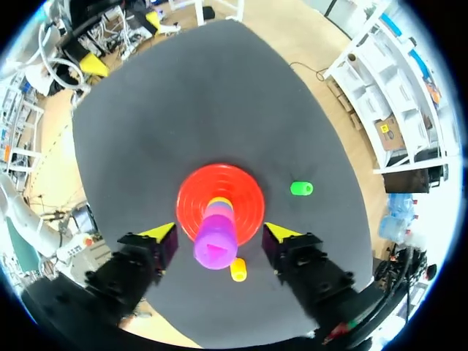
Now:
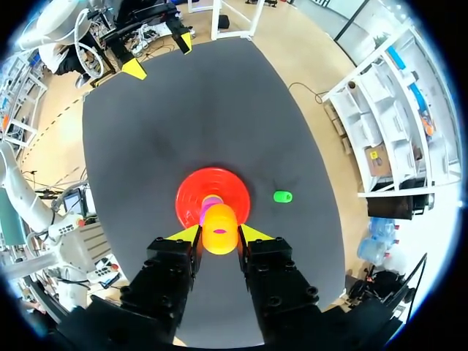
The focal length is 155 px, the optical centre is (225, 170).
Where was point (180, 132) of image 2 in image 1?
[173, 130]
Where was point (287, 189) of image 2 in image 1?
[306, 179]
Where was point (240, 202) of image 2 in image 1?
[252, 200]
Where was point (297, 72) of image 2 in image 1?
[294, 52]
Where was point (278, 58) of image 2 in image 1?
[272, 41]
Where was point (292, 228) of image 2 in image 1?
[314, 222]
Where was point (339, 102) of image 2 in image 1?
[342, 76]
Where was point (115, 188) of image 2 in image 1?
[115, 202]
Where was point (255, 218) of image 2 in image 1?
[273, 215]
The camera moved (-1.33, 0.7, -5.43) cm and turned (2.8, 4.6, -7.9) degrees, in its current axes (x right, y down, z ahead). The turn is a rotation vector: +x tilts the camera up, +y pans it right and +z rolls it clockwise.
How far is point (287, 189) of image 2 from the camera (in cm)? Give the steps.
Match in image 1: (306, 179)
Lens distortion: too large to triangulate
Estimated depth ≈ 37.9 cm
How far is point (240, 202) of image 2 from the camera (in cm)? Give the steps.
Match in image 1: (252, 200)
Lens distortion: small
With the camera's turn undone = (252, 200) rotated by (-2.8, -4.6, 7.9) degrees = (235, 210)
Disparity in y = 210 − 202 = 8 px, too small to triangulate
Estimated depth ≈ 34.0 cm
